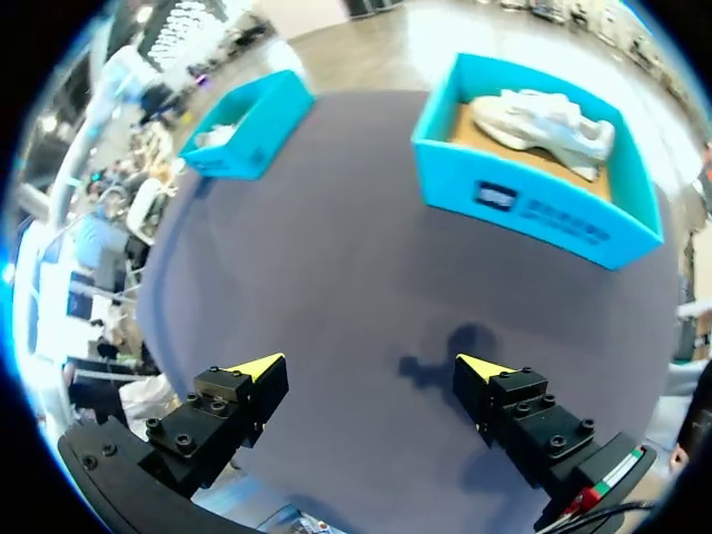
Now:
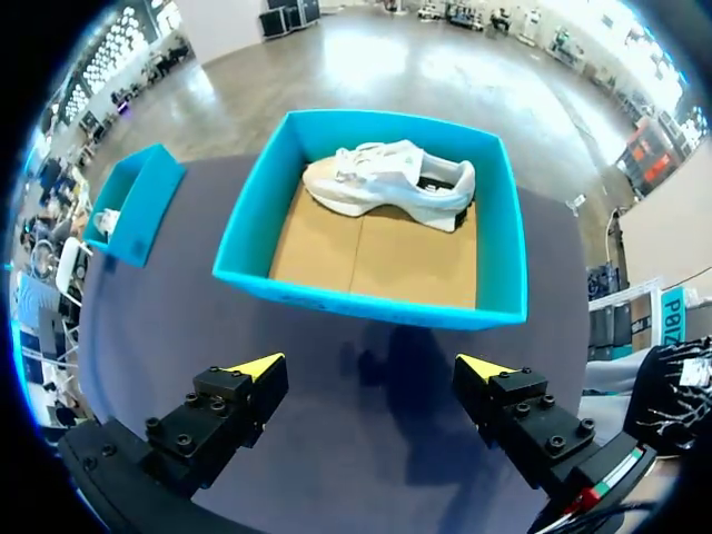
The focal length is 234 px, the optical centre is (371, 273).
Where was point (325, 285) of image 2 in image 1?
hidden
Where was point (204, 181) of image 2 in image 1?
[343, 108]
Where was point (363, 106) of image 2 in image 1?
hidden
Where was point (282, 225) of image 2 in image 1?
hidden
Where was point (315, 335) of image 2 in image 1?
[485, 246]
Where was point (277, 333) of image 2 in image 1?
[444, 240]
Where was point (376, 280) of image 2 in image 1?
hidden
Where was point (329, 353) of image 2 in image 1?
[499, 265]
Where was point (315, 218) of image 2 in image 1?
[480, 145]
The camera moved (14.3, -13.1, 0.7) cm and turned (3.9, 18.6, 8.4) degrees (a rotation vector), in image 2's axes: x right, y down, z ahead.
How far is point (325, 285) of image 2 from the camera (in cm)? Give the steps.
In image 1: hidden, so can't triangulate
Depth ≈ 36.9 cm
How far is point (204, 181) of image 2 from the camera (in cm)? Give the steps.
In image 1: (343, 108)
Lens distortion: too large to triangulate
Depth ≈ 45.5 cm
